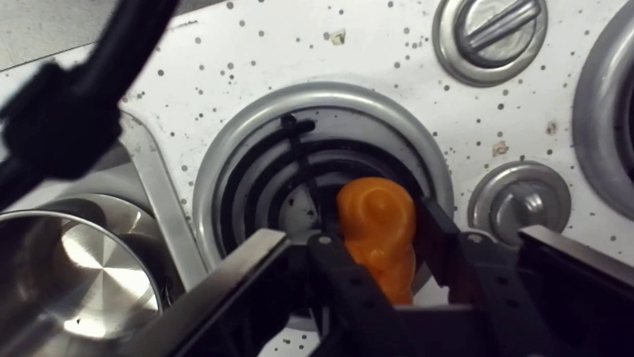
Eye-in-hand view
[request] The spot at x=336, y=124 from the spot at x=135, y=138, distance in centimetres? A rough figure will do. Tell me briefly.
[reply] That's roughly 10cm.
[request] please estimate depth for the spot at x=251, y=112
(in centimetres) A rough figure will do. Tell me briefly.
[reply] The camera is 17cm from the spot at x=251, y=112.
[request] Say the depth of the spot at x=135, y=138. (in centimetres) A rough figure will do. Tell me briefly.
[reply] The spot at x=135, y=138 sits about 18cm away.
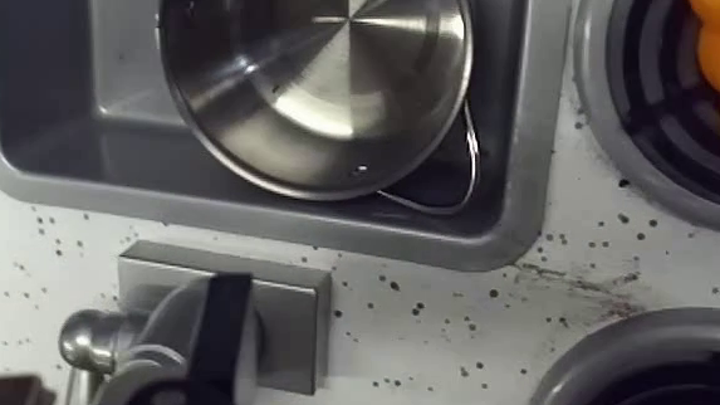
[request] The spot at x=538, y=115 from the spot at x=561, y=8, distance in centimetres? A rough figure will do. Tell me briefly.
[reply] That's roughly 4cm.
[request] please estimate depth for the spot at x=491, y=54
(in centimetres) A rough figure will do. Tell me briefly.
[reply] The camera is 35cm from the spot at x=491, y=54.
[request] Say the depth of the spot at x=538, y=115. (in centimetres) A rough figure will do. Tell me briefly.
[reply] The spot at x=538, y=115 sits about 33cm away.
